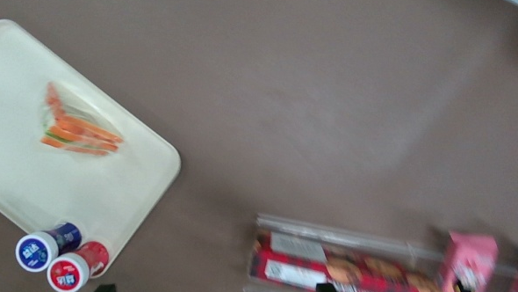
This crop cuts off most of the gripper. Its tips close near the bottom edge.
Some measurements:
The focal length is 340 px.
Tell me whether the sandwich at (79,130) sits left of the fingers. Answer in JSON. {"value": true}
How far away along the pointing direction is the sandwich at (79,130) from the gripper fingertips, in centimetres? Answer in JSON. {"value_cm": 33.4}
